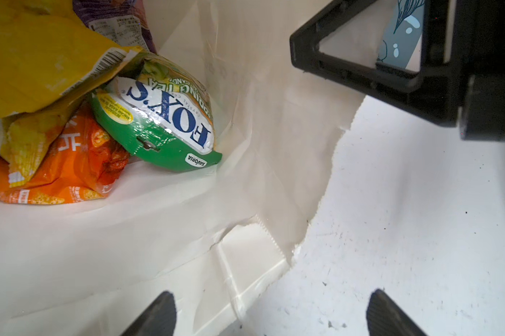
[request] If this photo were mirrored left-to-right, would the yellow snack packet at [22, 58] then appear to the left of the green snack packet at [152, 110]?
[reply] no
[request] Rotating the image by a full turn, which half holds the yellow snack packet at [22, 58], right or left?
[reply] left
[request] If this photo were cropped to just its right half, would most of the green snack packet at [152, 110] survive the crop?
[reply] no
